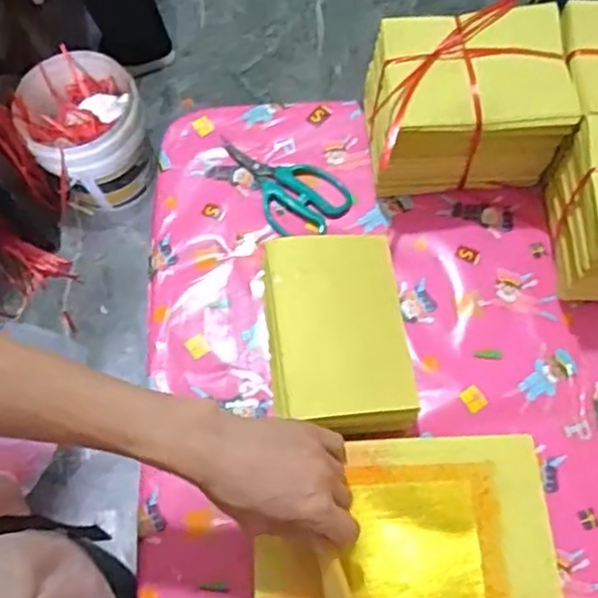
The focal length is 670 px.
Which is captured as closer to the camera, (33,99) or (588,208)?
(588,208)

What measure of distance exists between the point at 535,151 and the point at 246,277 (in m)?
0.292

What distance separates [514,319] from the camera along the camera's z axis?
24.65 inches

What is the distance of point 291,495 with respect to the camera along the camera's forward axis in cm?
42.5

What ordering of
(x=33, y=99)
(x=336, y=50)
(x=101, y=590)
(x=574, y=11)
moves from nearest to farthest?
(x=101, y=590) → (x=574, y=11) → (x=33, y=99) → (x=336, y=50)

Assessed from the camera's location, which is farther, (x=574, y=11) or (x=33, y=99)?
(x=33, y=99)

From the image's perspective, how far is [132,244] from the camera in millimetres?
1477

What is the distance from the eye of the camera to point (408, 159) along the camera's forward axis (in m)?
0.606

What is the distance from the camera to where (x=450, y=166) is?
2.051ft

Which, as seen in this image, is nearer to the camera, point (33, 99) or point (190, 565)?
point (190, 565)

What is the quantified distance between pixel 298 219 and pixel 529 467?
31.2 centimetres

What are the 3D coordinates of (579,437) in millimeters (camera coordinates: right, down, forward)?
(246, 121, 587)

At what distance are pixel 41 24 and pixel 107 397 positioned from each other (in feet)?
4.925

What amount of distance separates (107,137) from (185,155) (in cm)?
65.0

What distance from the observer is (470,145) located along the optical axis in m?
0.587

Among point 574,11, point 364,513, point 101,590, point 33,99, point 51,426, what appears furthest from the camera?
point 33,99

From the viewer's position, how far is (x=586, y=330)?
0.617 meters

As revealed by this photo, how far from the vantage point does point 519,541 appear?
0.518 m

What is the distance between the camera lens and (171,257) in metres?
0.658

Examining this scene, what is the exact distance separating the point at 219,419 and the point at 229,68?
4.564 ft

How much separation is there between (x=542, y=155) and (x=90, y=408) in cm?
45.2

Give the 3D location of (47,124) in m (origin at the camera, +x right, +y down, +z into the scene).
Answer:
(-0.515, -0.357, 1.353)

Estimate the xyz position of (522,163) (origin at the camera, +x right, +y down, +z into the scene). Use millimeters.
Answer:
(210, -127, 623)
